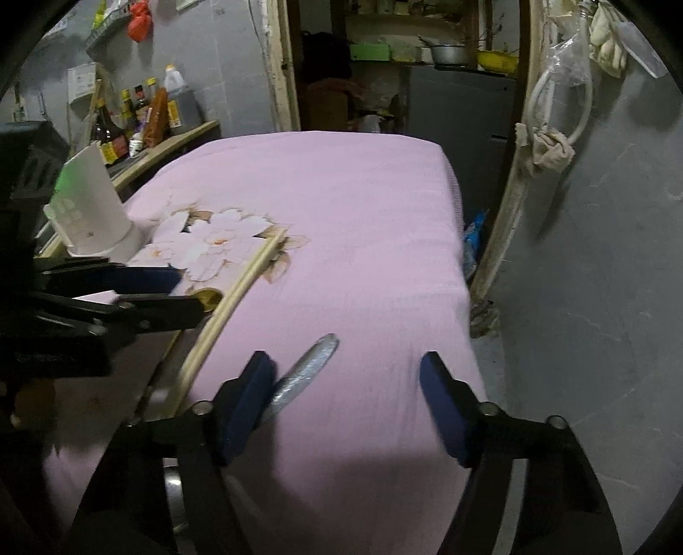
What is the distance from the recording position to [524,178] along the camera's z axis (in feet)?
1.893

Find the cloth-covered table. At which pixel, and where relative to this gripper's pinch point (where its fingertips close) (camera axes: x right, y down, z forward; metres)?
[342, 192], offset (-0.002, -0.128, 0.112)

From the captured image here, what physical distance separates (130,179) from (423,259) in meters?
0.623

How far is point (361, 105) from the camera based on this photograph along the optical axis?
1.415 meters

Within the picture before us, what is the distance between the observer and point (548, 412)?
0.475 meters

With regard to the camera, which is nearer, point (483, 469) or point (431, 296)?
point (483, 469)

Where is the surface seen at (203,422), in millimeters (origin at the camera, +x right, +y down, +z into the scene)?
(-43, 41, 65)

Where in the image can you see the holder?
(94, 205)

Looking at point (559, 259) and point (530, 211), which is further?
point (530, 211)

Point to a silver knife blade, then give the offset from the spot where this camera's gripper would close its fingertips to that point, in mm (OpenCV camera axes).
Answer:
(307, 372), offset (-18, 4, -6)

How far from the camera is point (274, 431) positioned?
10.4cm

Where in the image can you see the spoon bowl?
[207,297]

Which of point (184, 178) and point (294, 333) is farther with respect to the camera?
point (184, 178)

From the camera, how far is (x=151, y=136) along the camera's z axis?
0.535 m

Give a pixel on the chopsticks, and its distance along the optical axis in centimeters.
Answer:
(239,295), 15.9 centimeters

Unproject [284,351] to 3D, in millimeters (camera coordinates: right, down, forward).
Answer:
(-31, 33, 133)

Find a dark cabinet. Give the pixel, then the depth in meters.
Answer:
[453,107], 0.760 meters

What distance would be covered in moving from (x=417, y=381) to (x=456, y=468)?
0.049 meters

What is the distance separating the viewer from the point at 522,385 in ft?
2.158

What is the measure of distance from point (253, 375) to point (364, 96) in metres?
1.869

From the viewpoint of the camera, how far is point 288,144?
336 mm

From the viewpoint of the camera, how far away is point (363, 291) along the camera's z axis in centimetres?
16.1

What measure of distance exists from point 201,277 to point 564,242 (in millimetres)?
799
